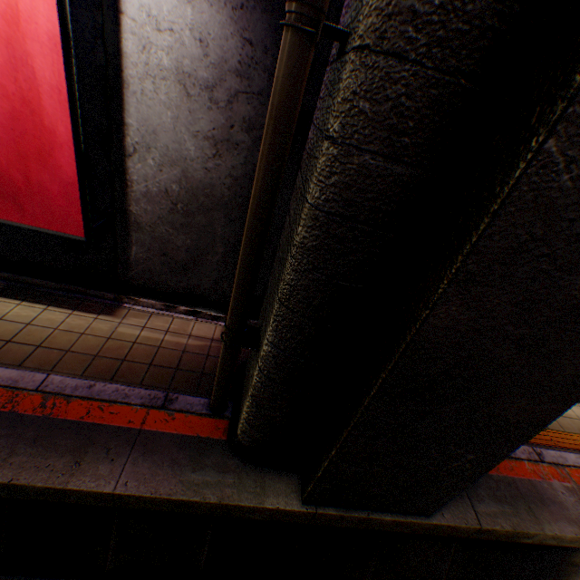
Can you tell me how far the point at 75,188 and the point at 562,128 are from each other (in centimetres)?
408

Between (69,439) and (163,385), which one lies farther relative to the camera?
(163,385)

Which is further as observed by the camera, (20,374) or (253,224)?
(20,374)

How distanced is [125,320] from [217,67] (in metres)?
3.62

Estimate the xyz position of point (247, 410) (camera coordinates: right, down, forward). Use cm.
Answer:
(-44, 125, 302)

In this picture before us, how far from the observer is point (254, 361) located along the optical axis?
3137mm

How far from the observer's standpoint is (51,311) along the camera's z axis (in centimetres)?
422

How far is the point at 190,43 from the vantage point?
3082mm

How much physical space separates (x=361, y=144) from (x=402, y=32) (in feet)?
1.57

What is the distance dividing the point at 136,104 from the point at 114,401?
11.4 ft

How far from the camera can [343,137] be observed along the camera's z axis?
1601mm

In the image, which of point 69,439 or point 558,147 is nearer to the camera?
point 558,147

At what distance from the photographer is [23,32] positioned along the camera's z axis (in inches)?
98.7

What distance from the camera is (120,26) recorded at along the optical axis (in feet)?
9.84

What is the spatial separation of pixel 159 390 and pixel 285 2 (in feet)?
14.9

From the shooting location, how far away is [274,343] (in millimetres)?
2449

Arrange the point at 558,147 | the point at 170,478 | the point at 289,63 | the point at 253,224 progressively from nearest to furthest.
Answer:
the point at 558,147, the point at 289,63, the point at 253,224, the point at 170,478

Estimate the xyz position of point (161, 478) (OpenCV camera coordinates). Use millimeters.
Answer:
(-1289, 1891, 2916)

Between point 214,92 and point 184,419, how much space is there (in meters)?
3.83

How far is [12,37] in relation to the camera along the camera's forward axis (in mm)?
2525

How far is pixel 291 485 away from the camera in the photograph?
318 cm

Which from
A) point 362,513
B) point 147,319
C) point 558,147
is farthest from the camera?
point 147,319

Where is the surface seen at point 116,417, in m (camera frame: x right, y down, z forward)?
(-1.96, 1.44, 3.28)
